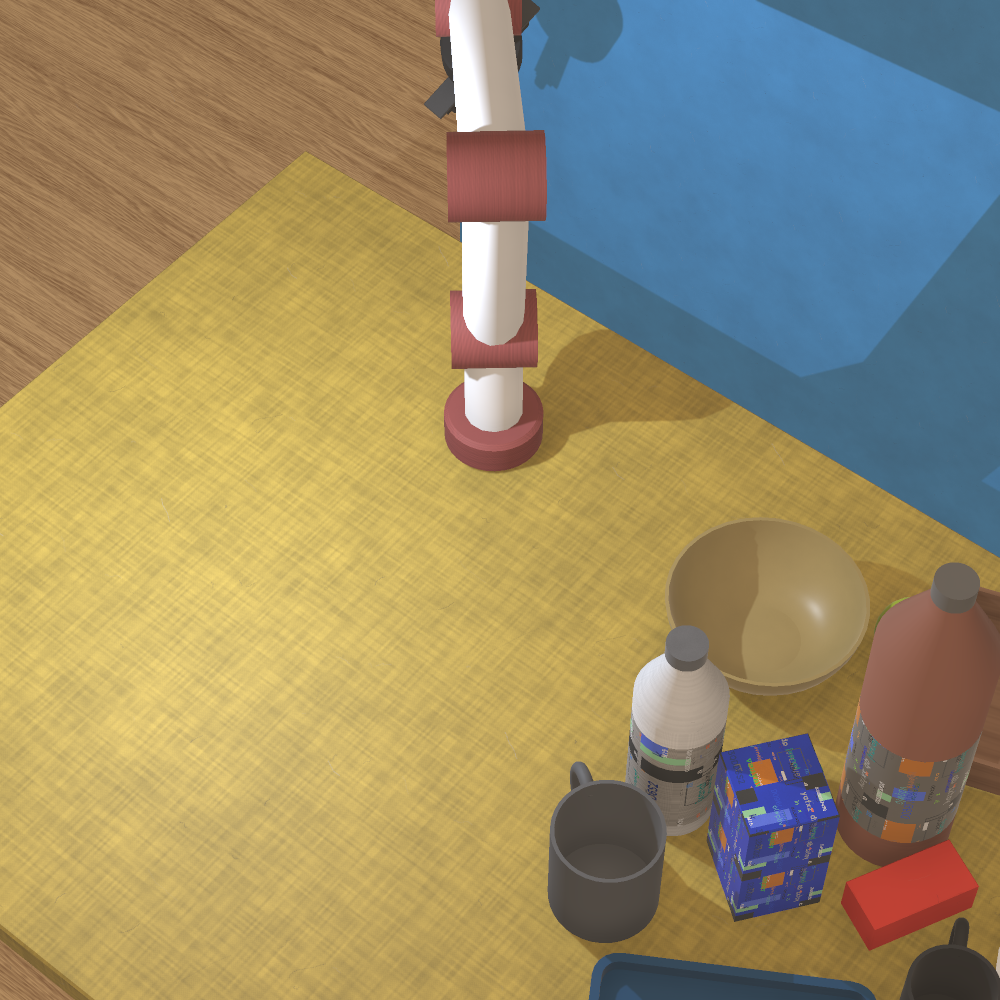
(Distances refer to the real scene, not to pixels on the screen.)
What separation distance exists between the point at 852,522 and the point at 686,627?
36.3 cm

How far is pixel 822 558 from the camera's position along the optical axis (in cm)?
187.6

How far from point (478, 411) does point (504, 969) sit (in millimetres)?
479

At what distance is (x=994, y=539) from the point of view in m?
2.318

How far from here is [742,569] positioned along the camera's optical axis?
6.220 ft

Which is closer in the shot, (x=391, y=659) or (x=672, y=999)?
(x=672, y=999)

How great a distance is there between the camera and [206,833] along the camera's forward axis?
1.772m

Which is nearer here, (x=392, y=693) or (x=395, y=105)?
(x=392, y=693)

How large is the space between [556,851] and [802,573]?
0.361m

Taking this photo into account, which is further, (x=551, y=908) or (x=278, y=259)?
(x=278, y=259)

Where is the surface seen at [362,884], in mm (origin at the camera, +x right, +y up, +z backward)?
(-102, -285, -1746)

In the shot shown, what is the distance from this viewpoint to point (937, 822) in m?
1.709

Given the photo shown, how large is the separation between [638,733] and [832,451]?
781mm

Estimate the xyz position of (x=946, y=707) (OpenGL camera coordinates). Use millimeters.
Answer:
(299, -139, -1574)

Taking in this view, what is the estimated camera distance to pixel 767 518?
1.877m

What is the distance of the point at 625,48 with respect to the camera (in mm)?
2196

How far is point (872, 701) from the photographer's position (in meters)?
1.621
